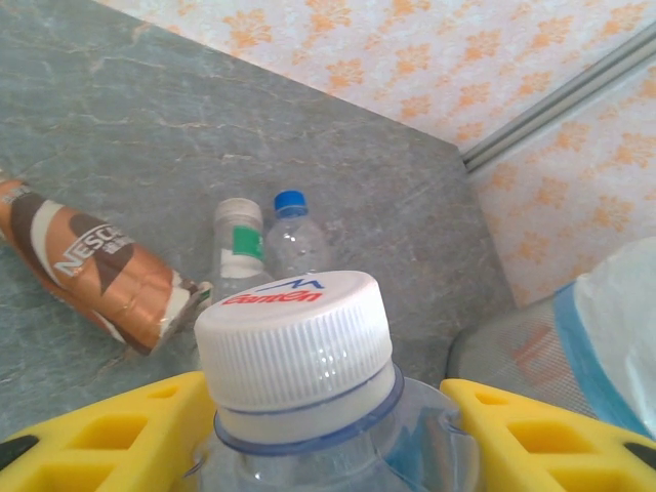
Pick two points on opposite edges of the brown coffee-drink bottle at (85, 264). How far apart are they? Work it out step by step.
Actual span ≈ 5.3 cm
Endpoints: (64, 300), (109, 225)
Span in pixels = √((109 - 64)² + (300 - 225)²) = 87 px
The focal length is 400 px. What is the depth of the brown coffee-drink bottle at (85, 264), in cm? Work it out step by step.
Depth = focal length × actual span / span in pixels = 400 × 5.3 / 87 = 24.4 cm
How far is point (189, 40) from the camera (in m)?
0.45
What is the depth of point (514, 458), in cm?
6.0
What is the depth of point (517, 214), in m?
0.71
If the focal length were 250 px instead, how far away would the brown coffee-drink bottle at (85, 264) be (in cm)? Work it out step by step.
Depth = focal length × actual span / span in pixels = 250 × 5.3 / 87 = 15.2 cm
